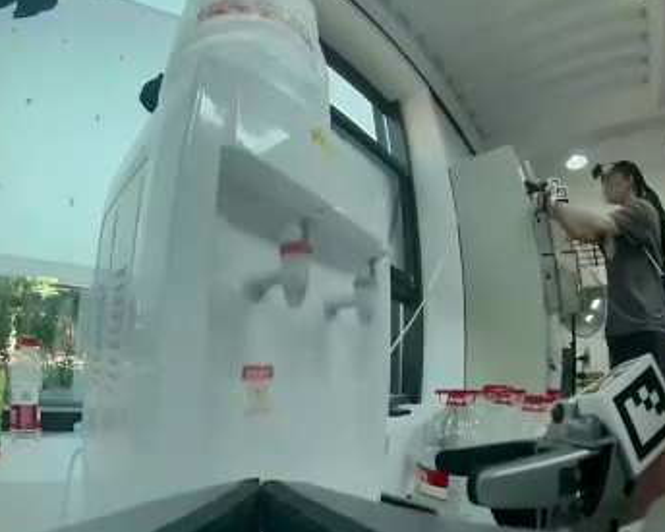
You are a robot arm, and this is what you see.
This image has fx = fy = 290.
### Of the surface at [64, 345] and the surface at [174, 358], which one is farther from the camera? Answer in a sentence.
As for the surface at [174, 358] and the surface at [64, 345], the farther away is the surface at [64, 345].

### Of the surface at [10, 186] and the surface at [292, 117], which one is farther from the camera? Answer in a sentence.
As for the surface at [292, 117] and the surface at [10, 186], the farther away is the surface at [10, 186].

### Of the surface at [339, 298] and the surface at [111, 151], which one is farther from the camera? Answer in a sentence.
As for the surface at [111, 151] and the surface at [339, 298], the farther away is the surface at [111, 151].

### How far off is the surface at [174, 358] from the surface at [10, 186] in m? Answer in a sentence.
The distance separating the surface at [10, 186] and the surface at [174, 358] is roughly 0.881 meters.

### How far do you reckon the surface at [339, 298] is from the surface at [111, 151] in m? Answer in a sentence.
The estimated distance from the surface at [111, 151] to the surface at [339, 298] is 0.888 meters.

### Please tell me the depth of the surface at [435, 279] as seen from the camera. Answer in m. Answer in a sentence.
In camera coordinates, the surface at [435, 279] has a depth of 1.824 meters.

